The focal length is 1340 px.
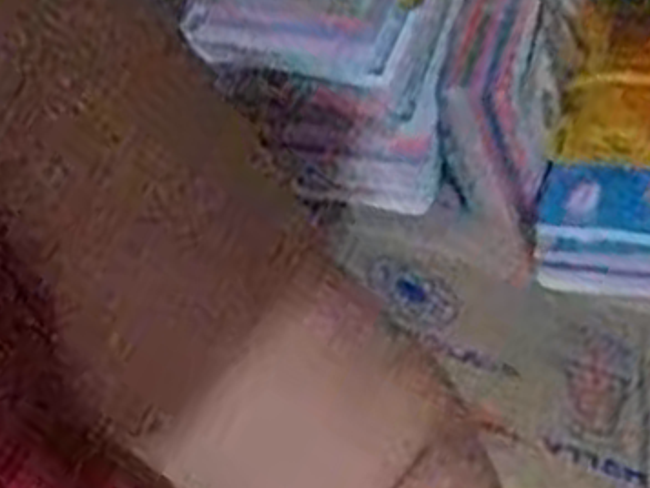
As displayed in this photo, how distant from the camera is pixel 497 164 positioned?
473 mm

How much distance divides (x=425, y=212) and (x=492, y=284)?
0.038 m

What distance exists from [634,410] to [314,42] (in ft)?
0.639

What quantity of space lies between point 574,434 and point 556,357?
0.048 m

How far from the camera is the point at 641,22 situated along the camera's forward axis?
0.534 m

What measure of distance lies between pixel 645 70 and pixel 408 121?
11.3 centimetres

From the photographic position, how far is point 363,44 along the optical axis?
16.86 inches

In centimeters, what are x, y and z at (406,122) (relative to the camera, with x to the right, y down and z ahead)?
(2.7, -4.0, 44.3)

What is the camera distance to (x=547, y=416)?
533mm

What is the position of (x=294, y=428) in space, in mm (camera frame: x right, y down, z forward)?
(-7, 43, 310)

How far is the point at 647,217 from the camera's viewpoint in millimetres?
458

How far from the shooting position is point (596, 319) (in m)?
0.477

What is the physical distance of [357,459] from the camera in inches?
12.13

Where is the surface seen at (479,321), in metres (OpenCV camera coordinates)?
(0.059, 0.030, 0.508)

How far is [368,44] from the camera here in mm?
428

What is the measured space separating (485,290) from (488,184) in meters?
0.041

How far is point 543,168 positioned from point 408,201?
0.162 feet

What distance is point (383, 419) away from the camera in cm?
30.6
